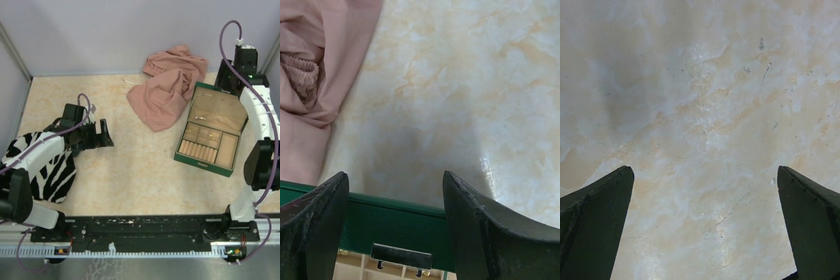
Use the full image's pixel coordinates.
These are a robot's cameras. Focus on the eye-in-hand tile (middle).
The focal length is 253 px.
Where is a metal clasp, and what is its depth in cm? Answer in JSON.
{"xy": [401, 255], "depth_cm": 13.1}
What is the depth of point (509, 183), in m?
0.339
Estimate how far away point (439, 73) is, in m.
0.352
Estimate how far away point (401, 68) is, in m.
0.359
